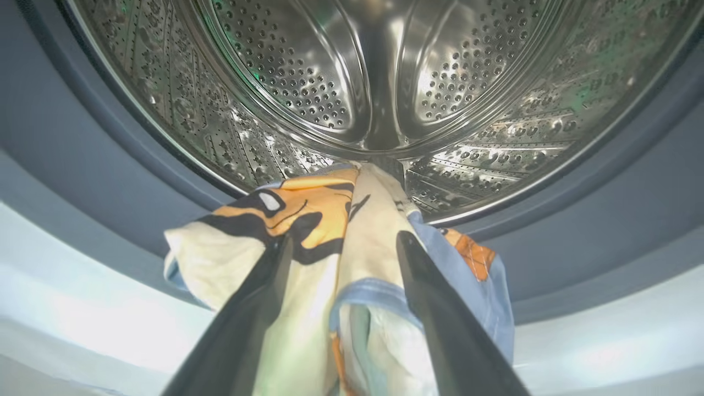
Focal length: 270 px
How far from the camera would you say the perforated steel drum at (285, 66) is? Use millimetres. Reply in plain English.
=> Along the camera's viewing axis, the perforated steel drum at (285, 66) is 402 mm out.
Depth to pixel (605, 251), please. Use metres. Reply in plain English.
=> Along the camera's viewing axis, pixel (605, 251) is 0.114 m out.
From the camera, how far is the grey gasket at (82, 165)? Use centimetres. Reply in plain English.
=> The range from the camera to the grey gasket at (82, 165) is 12.5 cm.
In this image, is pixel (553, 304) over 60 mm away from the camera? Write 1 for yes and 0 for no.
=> 1
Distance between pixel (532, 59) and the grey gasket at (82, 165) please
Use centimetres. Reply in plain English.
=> Going straight from pixel (532, 59) to the grey gasket at (82, 165) covers 45.5 cm.
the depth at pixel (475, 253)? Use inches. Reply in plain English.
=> Pixel (475, 253) appears at a camera distance of 5.6 in.
